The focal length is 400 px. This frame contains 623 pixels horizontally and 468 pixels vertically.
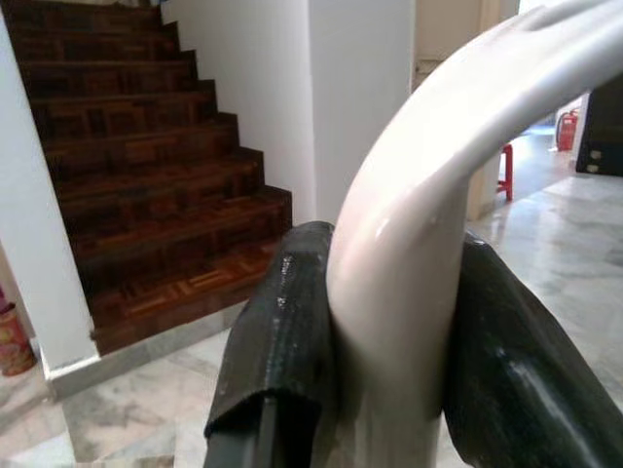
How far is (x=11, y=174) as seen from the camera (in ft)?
3.07

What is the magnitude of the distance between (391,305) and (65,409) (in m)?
1.36

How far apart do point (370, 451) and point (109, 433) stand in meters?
1.20

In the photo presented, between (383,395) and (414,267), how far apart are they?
0.02m

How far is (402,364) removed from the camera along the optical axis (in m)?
0.06

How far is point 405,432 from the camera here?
0.07 meters

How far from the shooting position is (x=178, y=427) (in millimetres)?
1031

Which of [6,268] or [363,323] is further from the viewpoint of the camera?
[6,268]

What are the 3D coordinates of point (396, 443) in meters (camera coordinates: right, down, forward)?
(0.015, 0.039, 0.070)

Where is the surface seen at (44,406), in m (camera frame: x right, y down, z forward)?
(-0.772, 0.513, 1.124)

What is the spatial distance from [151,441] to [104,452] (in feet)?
0.36

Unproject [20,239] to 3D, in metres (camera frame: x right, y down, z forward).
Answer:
(-0.728, 0.031, 0.975)

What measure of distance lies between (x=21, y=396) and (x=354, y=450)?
147.6 cm

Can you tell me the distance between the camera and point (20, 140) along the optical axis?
0.93 meters

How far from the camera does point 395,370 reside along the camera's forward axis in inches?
2.41

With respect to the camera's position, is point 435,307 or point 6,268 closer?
point 435,307

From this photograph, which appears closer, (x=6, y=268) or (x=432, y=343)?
(x=432, y=343)

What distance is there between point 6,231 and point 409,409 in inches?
46.17

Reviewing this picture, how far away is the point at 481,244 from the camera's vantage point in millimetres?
74

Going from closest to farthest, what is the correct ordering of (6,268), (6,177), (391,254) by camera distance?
(391,254), (6,177), (6,268)

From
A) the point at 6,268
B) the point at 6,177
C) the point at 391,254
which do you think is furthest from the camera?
the point at 6,268

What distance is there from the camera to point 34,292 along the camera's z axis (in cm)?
102.6

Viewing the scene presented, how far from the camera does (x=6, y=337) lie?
3.950 feet
